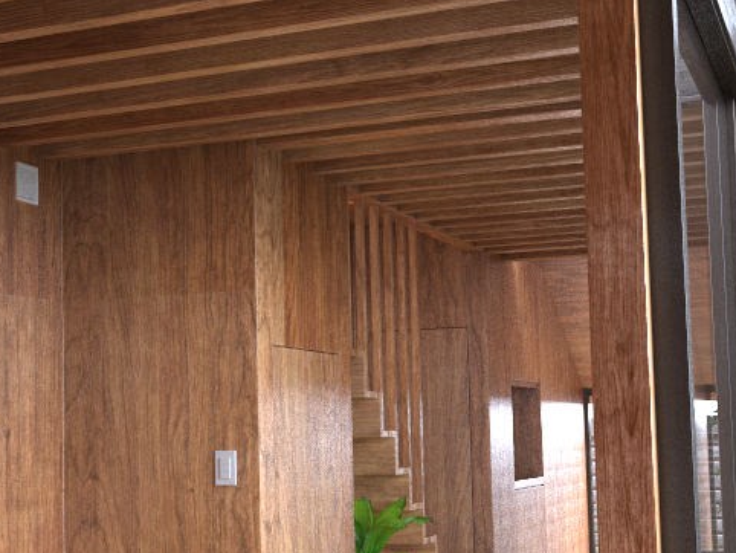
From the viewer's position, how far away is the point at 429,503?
8090 mm

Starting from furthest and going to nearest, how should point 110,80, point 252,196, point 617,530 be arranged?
1. point 252,196
2. point 110,80
3. point 617,530

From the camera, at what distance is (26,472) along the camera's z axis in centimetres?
489

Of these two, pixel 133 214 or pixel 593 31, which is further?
pixel 133 214

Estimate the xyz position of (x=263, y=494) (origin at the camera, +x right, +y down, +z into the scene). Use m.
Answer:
(-0.38, 0.79, 4.87)

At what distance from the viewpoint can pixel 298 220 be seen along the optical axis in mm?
5367

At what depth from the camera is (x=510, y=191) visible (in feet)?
20.2

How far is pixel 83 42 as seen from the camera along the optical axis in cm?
379

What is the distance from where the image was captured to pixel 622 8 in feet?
8.15

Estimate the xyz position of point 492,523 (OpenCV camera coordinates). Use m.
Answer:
(0.72, 1.44, 7.95)

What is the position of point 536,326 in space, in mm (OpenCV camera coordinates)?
(1146, 343, 9385)

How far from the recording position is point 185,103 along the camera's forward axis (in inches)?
171

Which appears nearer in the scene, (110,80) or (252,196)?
(110,80)

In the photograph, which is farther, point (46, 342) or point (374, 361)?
point (374, 361)

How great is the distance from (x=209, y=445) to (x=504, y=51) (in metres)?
1.87

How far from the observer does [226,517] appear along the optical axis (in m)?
4.88

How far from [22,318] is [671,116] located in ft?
10.1

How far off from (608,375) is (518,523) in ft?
20.6

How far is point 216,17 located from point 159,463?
1.97m

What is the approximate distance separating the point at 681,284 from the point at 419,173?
3303 millimetres

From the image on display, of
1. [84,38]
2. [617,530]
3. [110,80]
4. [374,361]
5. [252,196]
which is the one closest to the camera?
[617,530]

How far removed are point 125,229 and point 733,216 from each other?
7.25 ft

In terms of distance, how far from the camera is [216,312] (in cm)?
498
